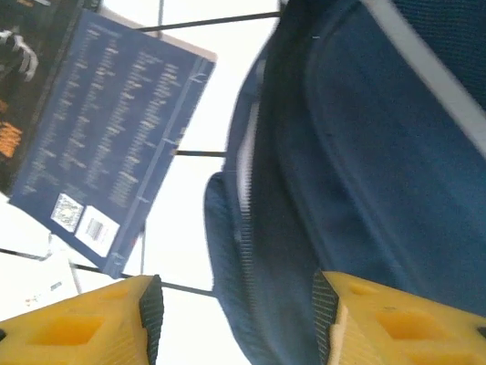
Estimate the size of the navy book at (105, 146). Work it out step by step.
Real size ≈ 18.2 cm
Endpoints: (67, 243), (149, 36)
Size in pixels = √((149 - 67)² + (243 - 36)²) = 223 px
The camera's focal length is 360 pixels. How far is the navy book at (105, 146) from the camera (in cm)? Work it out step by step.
Depth = focal length · real size / size in pixels = 360 · 18.2 / 223 = 29.4 cm
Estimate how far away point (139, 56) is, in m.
0.28
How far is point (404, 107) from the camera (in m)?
0.16
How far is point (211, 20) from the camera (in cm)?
27.1
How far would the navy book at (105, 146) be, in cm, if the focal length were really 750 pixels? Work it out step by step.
Depth = focal length · real size / size in pixels = 750 · 18.2 / 223 = 61.2 cm
